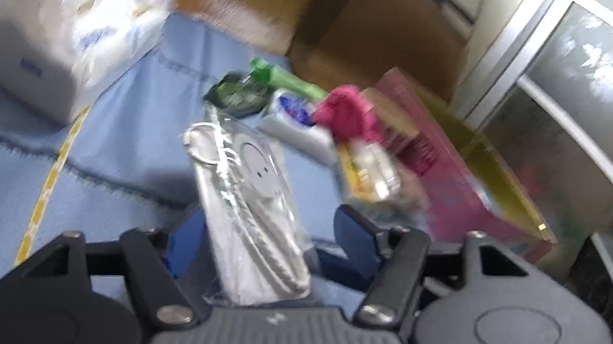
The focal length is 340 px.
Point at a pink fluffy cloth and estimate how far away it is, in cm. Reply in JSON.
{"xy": [345, 112], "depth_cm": 33.8}
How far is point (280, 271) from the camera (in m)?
0.14
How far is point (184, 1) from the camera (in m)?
0.45
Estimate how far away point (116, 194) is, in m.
0.16
